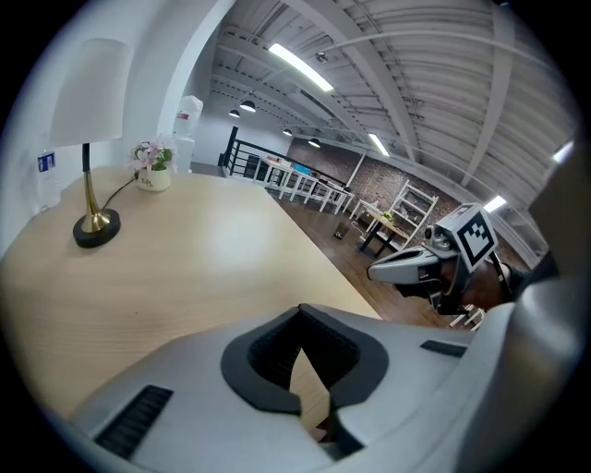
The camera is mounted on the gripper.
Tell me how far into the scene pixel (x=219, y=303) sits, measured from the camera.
Around 20.2 cm
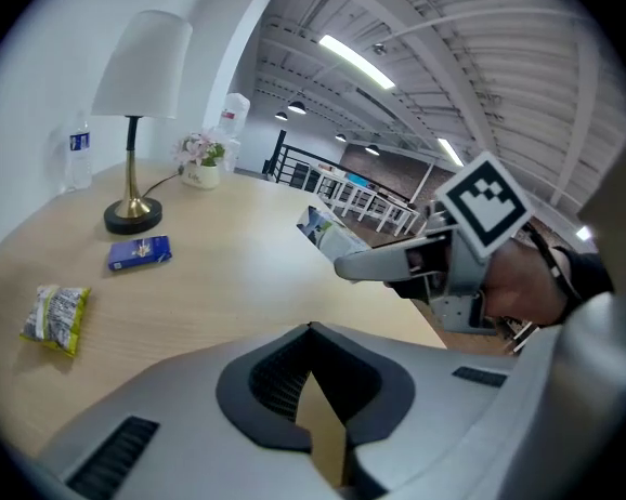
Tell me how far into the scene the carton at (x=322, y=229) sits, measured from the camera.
Around 20.7 cm
